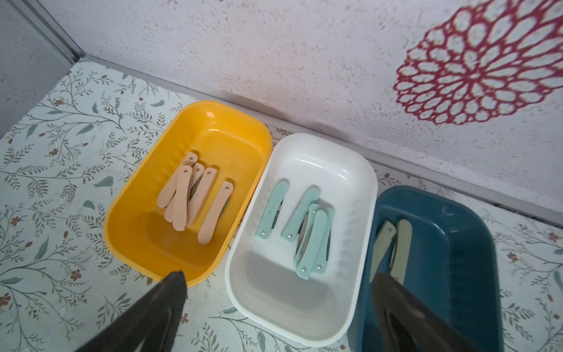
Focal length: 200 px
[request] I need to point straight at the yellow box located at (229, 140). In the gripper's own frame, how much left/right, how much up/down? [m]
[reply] The gripper should go 0.097 m left and 0.029 m down.
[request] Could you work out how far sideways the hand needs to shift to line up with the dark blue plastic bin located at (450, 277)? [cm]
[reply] Looks like 26.5 cm right.
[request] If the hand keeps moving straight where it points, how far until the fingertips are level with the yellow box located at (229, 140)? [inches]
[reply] 11.8 in ahead.
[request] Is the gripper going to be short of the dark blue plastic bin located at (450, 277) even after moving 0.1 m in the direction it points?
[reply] yes
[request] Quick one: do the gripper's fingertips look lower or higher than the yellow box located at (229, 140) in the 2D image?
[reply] The gripper's fingertips are lower in the 2D image.
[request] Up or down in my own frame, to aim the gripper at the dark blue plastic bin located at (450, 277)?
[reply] Shift down.
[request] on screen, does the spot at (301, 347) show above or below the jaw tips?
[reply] The spot at (301, 347) appears below the jaw tips in the frame.
